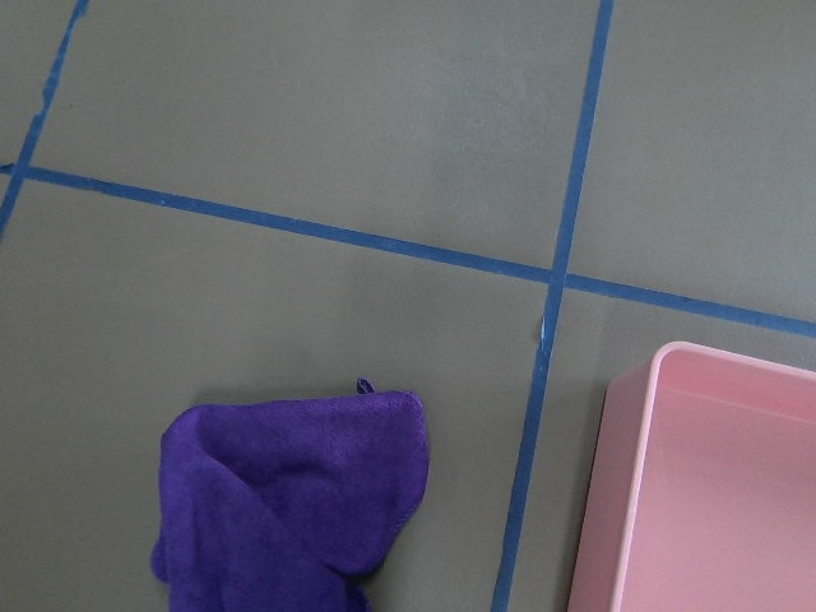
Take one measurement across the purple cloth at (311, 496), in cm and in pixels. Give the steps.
Actual size ~ 15.8 cm
Edge pixels: (161, 496), (421, 496)
Size in pixels = 421 - 161 = 260 px
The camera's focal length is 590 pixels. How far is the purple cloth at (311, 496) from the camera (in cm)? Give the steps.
Distance from the camera = focal length * actual size / size in pixels = 590 * 15.8 / 260 = 35.9 cm
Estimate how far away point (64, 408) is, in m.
0.404
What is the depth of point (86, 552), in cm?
38.6
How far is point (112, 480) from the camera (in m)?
0.395
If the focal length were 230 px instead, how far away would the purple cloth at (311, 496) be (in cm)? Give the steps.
Distance from the camera = focal length * actual size / size in pixels = 230 * 15.8 / 260 = 14.0 cm
